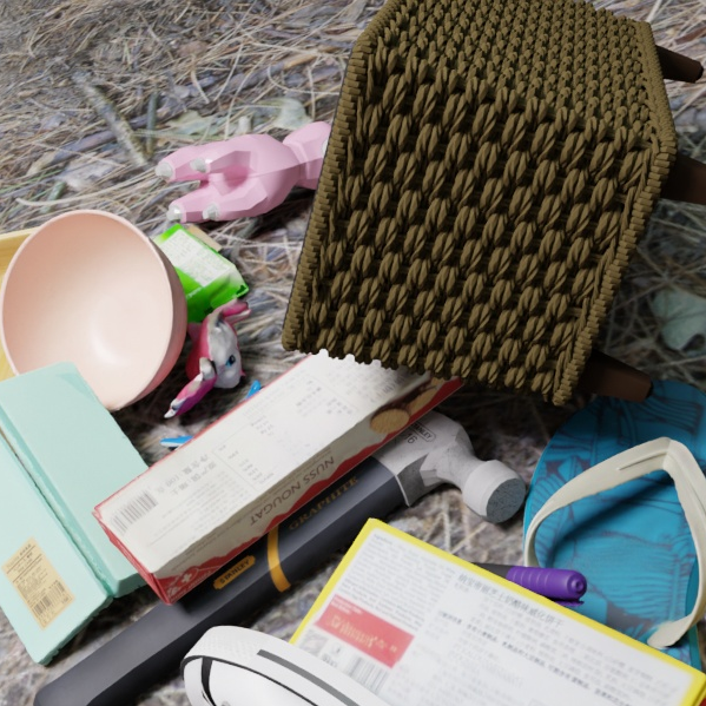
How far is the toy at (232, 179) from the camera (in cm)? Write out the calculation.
Edge pixels: (155, 170), (328, 139)
Physical size ~ 15.5 cm
Size in the image = sqrt((328 - 155)**2 + (170 - 139)**2) = 176 px
Focal length ~ 1080 px
Depth = focal length * physical size / size in the image = 1080 * 15.5 / 176 = 95.1 cm
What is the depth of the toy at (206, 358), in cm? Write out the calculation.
Edge pixels: (242, 299), (165, 419)
Physical size ~ 10.7 cm
Size in the image = sqrt((242 - 165)**2 + (419 - 299)**2) = 143 px
Depth = focal length * physical size / size in the image = 1080 * 10.7 / 143 = 80.8 cm
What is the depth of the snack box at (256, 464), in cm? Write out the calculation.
Edge pixels: (159, 597), (460, 379)
Physical size ~ 23.6 cm
Size in the image = sqrt((460 - 159)**2 + (597 - 379)**2) = 372 px
Depth = focal length * physical size / size in the image = 1080 * 23.6 / 372 = 68.5 cm
